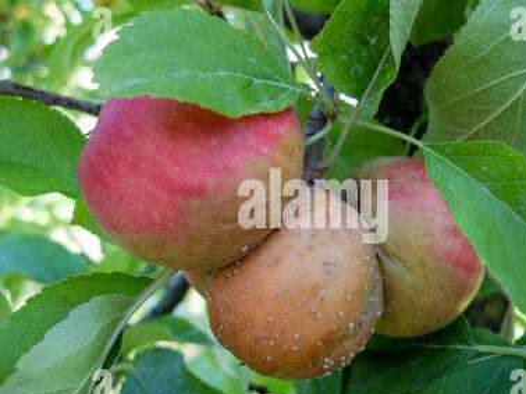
The green leaf located at <195, 64> has a depth from the camera of 44.8 cm.
As far as I can tell, the fruit cluster is 48.0 cm from the camera.
The range from the camera to the spot at <78, 337> is 51.4 cm.
The spot at <388, 216> appears at a camera distance of 51.9 cm.
Checking the spot at <351, 22> against the spot at <70, 181>, the farther from the camera turns out to be the spot at <70, 181>.
